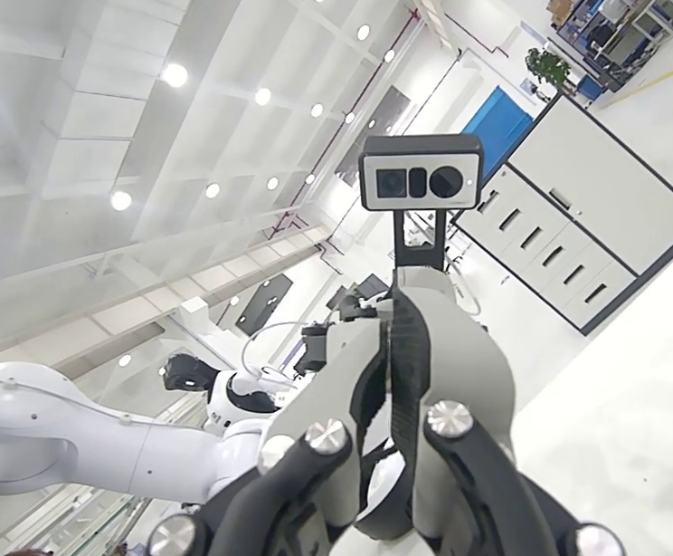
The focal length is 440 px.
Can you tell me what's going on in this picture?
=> A tilted view from a robot's gripper shows its grey and black fingers, a camera-like device, a robot arm, and a large bright room with cabinets and ceiling lights.
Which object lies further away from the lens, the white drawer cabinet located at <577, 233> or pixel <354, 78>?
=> pixel <354, 78>
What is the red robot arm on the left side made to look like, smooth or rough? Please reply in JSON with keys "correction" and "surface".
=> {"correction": "The robot arm on the left is white, not red.", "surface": "smooth"}
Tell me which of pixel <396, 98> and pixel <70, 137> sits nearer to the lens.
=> pixel <70, 137>
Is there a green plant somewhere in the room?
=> Yes, there is a leafy green plant near the top right.
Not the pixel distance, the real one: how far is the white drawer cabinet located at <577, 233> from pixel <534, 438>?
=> roughly 1.74 m
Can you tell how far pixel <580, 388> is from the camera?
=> roughly 0.46 m
